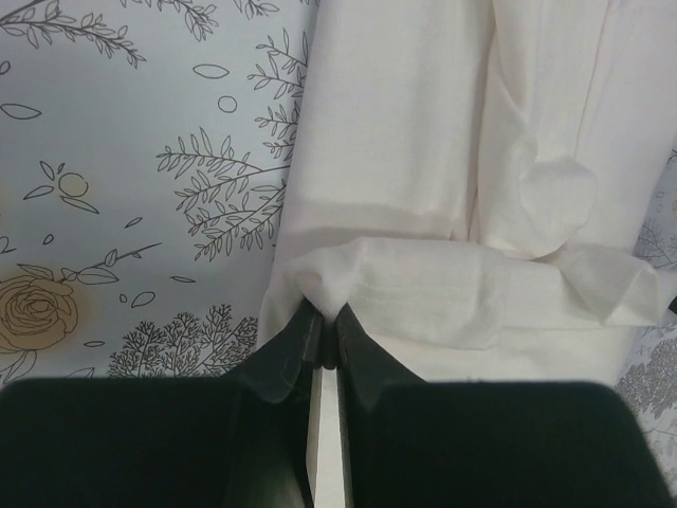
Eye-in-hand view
<question>Camera distance of point (214, 193), in cm? A rough figure will do.</question>
<answer>15 centimetres.</answer>
<question>Say the depth of point (325, 43). Answer in cm. A rough figure will do.</question>
<answer>14 centimetres.</answer>
<question>what is distance of point (274, 294) to the camera
Answer in cm. A rough figure will do.</question>
<answer>15 centimetres.</answer>
<question>Depth of point (26, 107) from the viewer, in cm? A rough figure will do.</question>
<answer>12 centimetres.</answer>
<question>For my depth test, please say which of point (433, 326) and point (178, 146) is the farther object.</question>
<answer>Point (433, 326).</answer>
<question>I'd like to know the distance between point (26, 107) and point (274, 294). Answer in cm. A rough figure will do.</question>
<answer>9 centimetres.</answer>
<question>the camera and point (61, 101) more than 4.8 centimetres apart?</question>
<answer>Yes.</answer>
